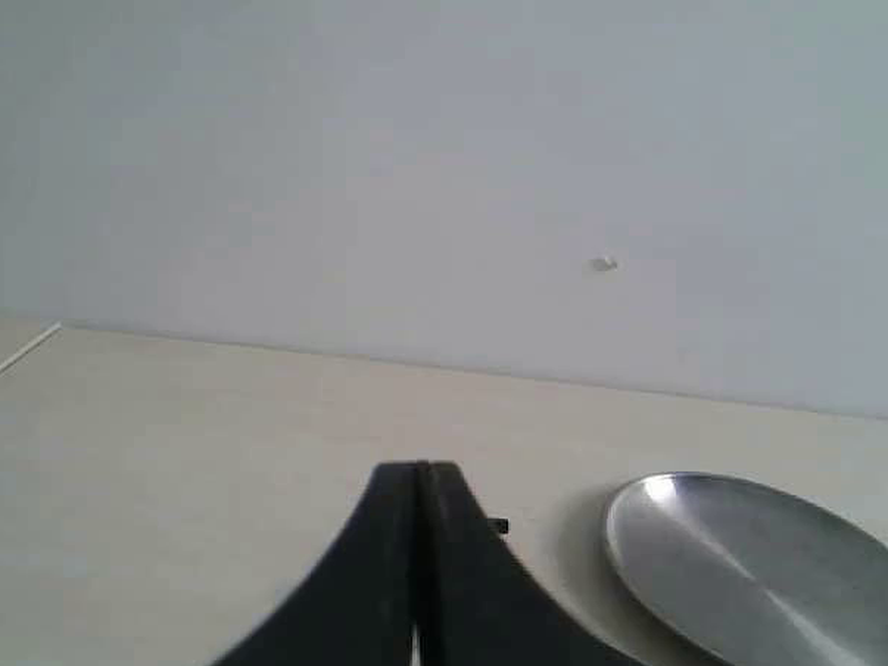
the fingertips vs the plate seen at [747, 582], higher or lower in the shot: higher
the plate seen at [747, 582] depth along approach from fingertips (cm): 27.2
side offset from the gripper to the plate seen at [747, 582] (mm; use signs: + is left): -207
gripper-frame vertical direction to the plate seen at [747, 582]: down
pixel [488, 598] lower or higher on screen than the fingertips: lower
